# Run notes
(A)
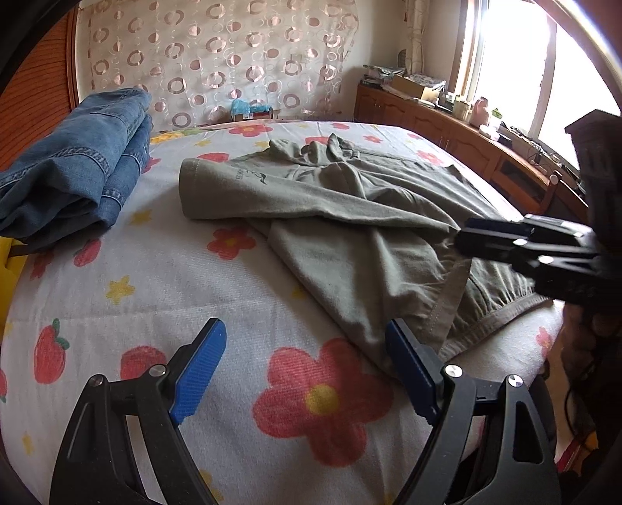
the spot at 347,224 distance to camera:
17.5 centimeters
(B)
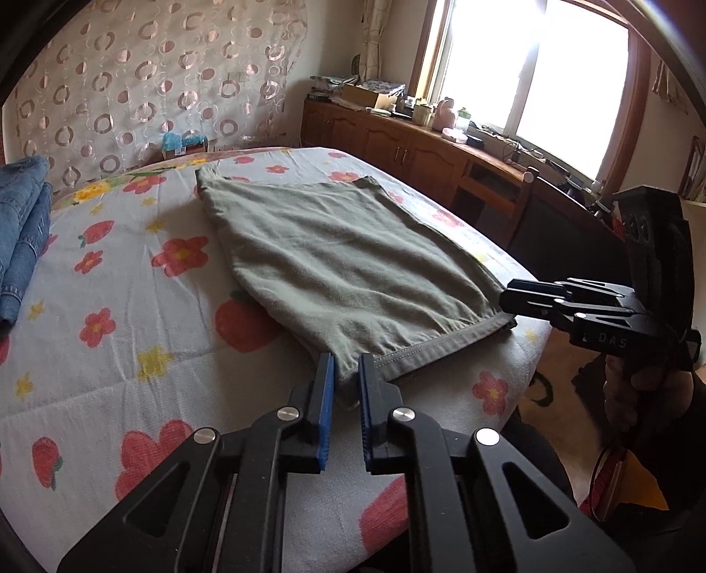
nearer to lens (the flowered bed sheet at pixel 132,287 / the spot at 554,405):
The flowered bed sheet at pixel 132,287
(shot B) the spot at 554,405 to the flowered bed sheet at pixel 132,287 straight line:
65.3 centimeters
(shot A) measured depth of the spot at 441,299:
12.6 centimeters
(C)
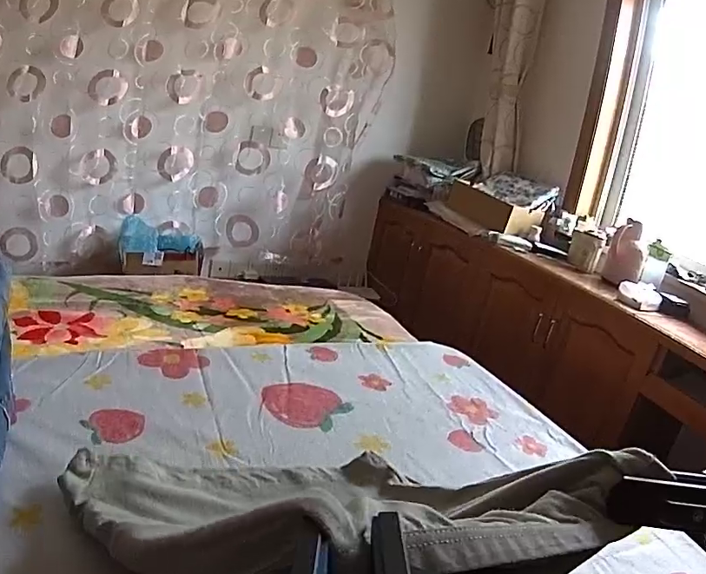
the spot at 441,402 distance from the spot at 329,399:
11.6 centimeters
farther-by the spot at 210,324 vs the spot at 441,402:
70.4 centimeters
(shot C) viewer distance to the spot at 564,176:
199.5 centimeters
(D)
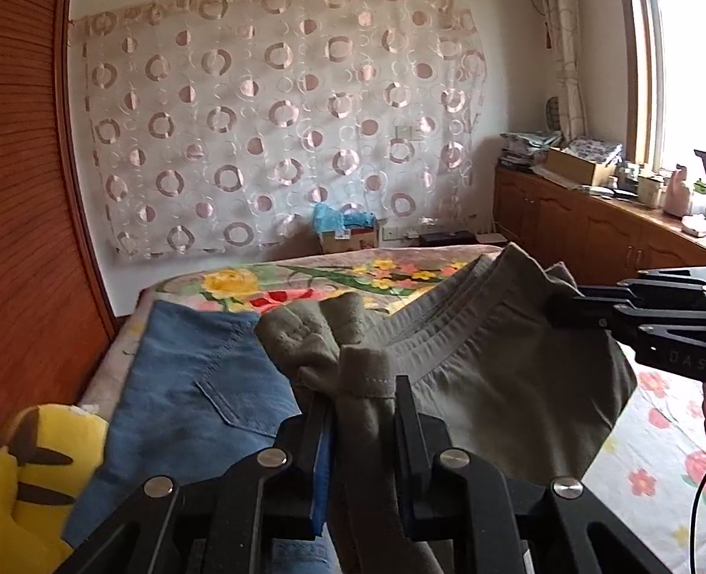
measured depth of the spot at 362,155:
186.7 centimeters
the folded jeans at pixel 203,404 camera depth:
23.0 centimeters
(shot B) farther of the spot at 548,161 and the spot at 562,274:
The spot at 548,161
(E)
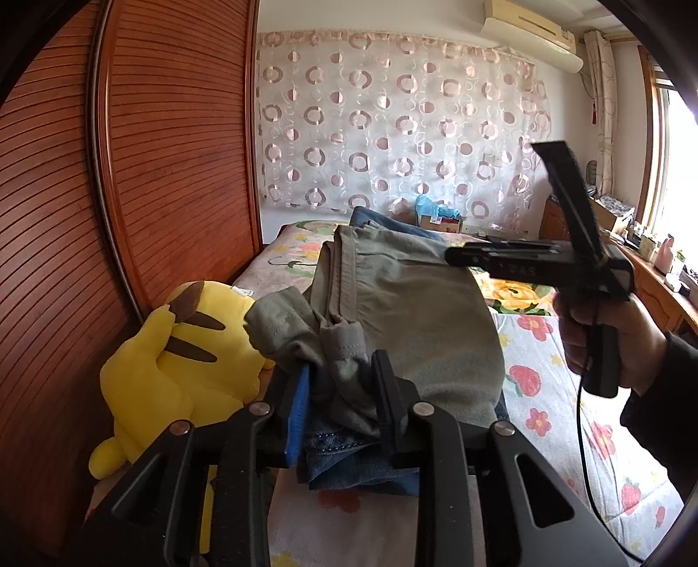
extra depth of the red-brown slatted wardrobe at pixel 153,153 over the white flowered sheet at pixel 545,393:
23.0 centimeters
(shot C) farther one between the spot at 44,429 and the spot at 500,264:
The spot at 500,264
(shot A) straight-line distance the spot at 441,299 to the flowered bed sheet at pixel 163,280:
17.2 centimeters
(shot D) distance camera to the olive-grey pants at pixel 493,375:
15.6 centimeters
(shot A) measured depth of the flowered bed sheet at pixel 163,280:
13.6 centimeters
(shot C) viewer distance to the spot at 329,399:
46.9 centimeters
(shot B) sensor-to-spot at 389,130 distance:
131.7 centimeters
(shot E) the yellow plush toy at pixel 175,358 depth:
34.5 centimeters
